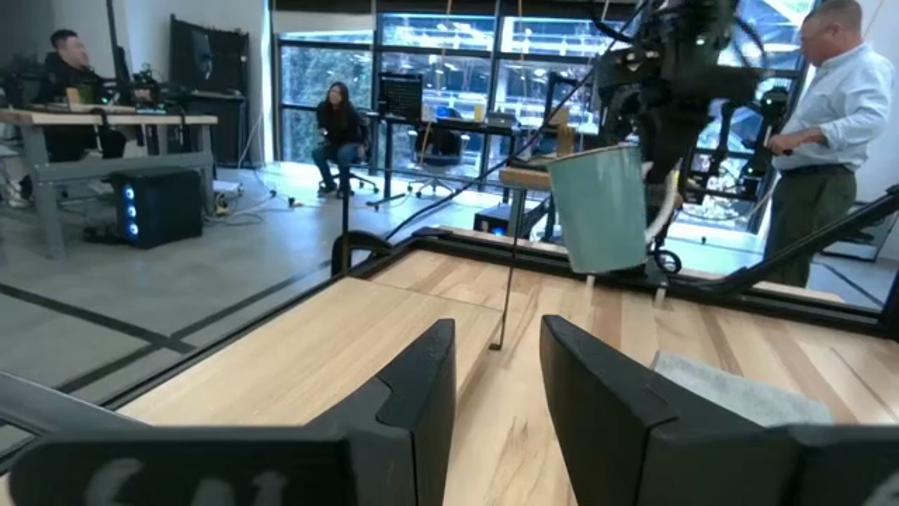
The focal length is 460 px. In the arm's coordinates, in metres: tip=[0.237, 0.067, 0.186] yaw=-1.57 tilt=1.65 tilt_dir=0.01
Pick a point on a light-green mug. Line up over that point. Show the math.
Light-green mug: pixel (597, 176)
Going straight down, the gripper lands: below the image
Gap right in the image ≈ 0.123 m
Gap up in the image ≈ 0.342 m
Image right, in the arm's axes = (cos(yaw), sin(yaw)) = (cos(-1.57), sin(-1.57)) = (0.001, -1.000)
Image up, in the arm's axes = (-sin(yaw), cos(yaw)) = (1.000, 0.001)
Move = gap right * image right + gap up * image up = 0.123 * (0.001, -1.000) + 0.342 * (1.000, 0.001) = (0.342, -0.123) m
New position = tip + move = (0.237, 0.067) + (0.342, -0.123) = (0.579, -0.056) m
Length of the move = sqrt(0.342^2 + (-0.123)^2) = 0.363 m
Lined up before the move (within 0.02 m)? 0.363 >= 0.02, so no
